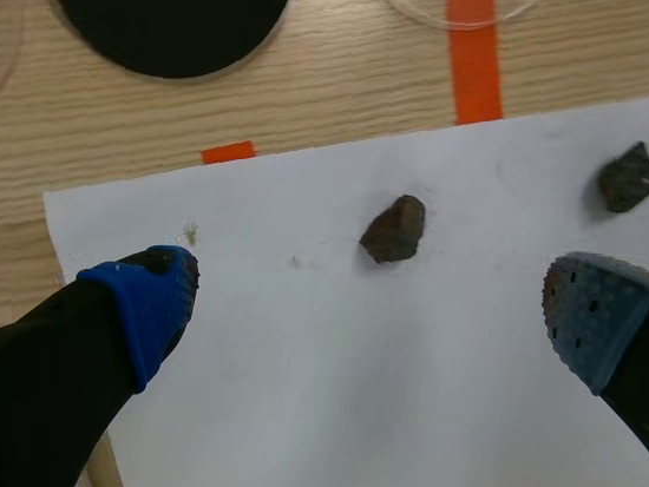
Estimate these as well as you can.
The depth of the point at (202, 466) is 202 mm.
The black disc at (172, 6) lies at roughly 167 mm from the camera.
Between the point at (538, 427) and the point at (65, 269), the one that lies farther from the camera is the point at (538, 427).
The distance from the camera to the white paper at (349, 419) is 210 mm.
